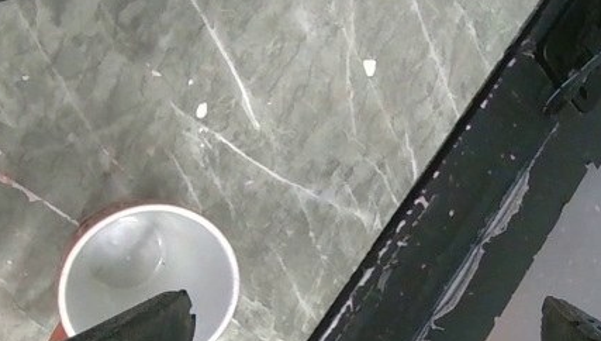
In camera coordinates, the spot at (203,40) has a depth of 13.4 in.
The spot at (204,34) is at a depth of 13.4 in.
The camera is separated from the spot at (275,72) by 14.0 in.
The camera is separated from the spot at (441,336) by 16.0 in.
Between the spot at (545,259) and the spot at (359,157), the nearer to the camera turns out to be the spot at (359,157).
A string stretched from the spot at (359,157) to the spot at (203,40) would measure 4.4 in.
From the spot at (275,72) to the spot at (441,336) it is 8.2 in.
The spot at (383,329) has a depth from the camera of 15.4 in.
